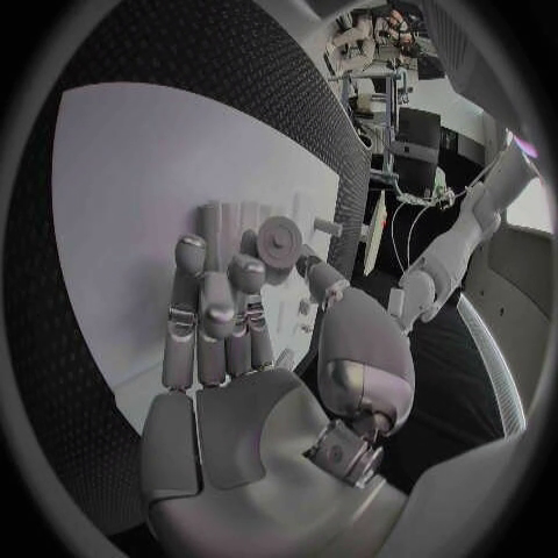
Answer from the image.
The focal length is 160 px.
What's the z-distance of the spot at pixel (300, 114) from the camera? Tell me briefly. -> Approximately 15.9 cm.
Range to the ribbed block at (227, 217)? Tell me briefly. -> Approximately 12.1 cm.
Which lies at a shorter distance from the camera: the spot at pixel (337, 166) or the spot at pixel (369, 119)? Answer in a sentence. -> It looks like the spot at pixel (337, 166) is nearer.
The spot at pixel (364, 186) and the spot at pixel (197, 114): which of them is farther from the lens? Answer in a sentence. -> The spot at pixel (364, 186) is further.
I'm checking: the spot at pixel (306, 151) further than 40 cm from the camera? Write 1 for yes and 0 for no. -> 0
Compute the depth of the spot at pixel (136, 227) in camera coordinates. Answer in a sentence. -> It's roughly 7.5 cm from the lens.
